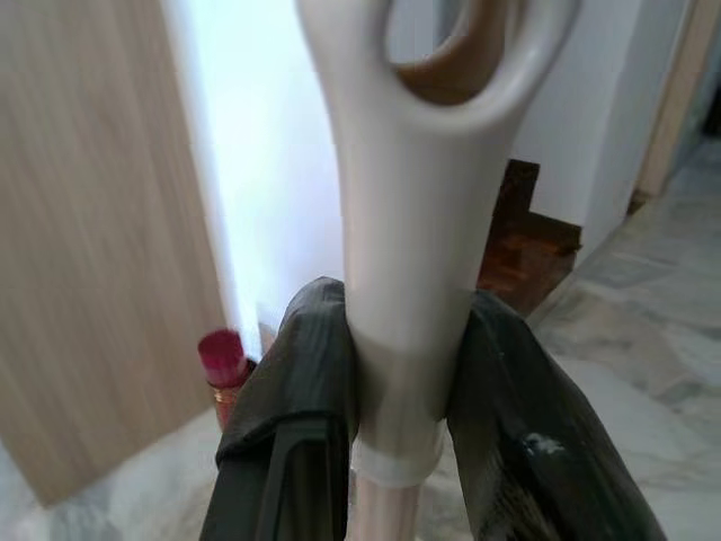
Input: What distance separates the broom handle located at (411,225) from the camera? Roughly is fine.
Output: Approximately 6 centimetres
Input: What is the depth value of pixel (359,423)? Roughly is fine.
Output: Approximately 9 centimetres
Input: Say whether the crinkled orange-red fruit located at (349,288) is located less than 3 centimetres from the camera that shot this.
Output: No crinkled orange-red fruit in this image
